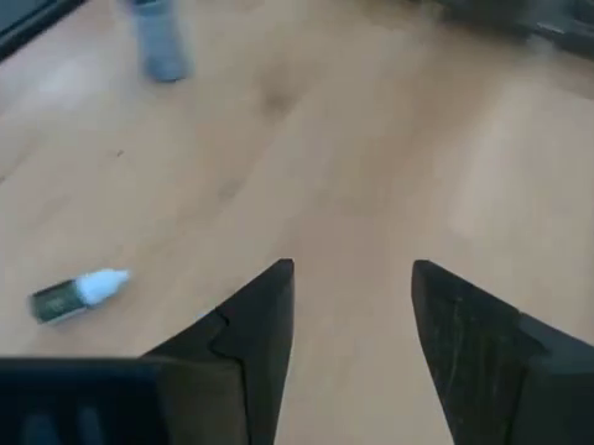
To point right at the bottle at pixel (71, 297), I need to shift 13.8 centimeters to the left and 5.5 centimeters down.
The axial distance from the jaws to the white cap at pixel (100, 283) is 9.5 centimeters.
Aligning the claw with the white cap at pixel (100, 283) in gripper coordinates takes 12.6 centimeters to the left and 5.1 centimeters down.
